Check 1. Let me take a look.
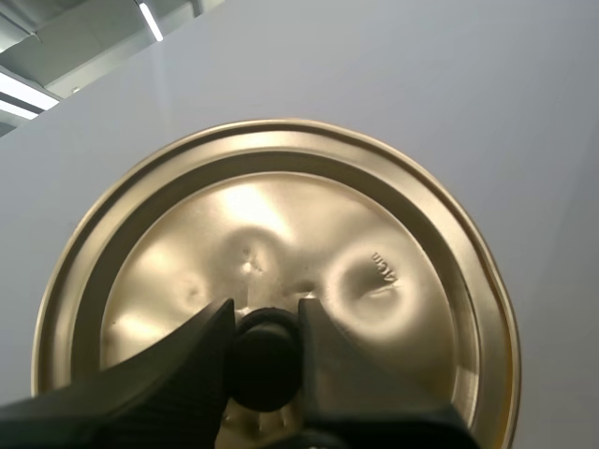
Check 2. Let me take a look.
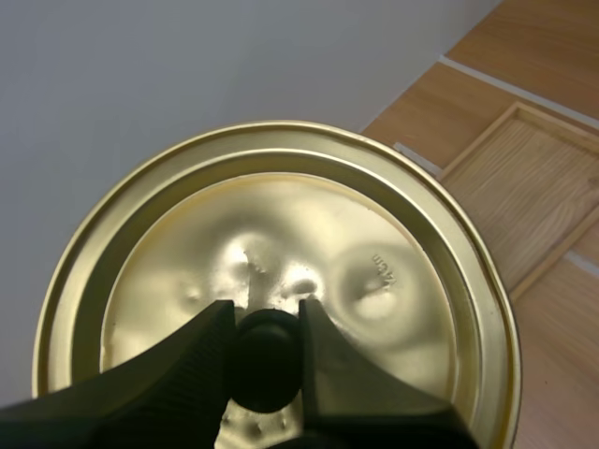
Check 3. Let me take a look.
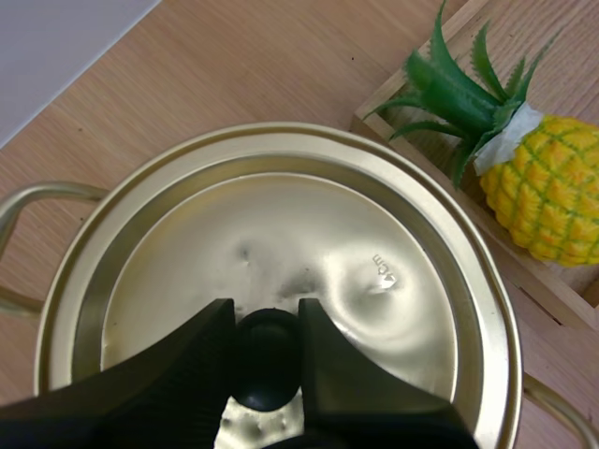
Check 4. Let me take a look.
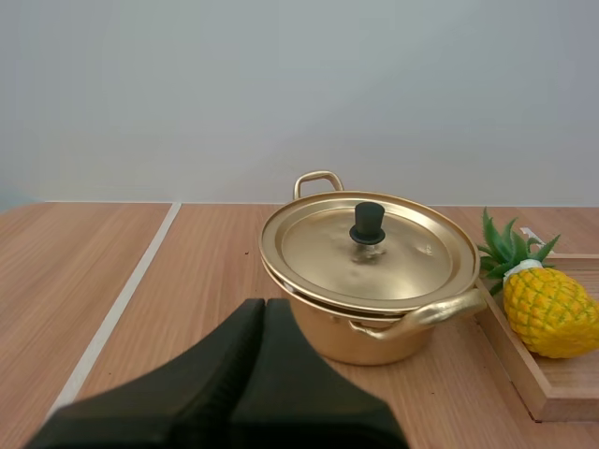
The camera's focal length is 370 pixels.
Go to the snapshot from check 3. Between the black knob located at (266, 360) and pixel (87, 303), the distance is 73 millimetres.
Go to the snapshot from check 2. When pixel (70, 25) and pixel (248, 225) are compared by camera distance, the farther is pixel (70, 25).
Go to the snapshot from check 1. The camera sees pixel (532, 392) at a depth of 474 millimetres.
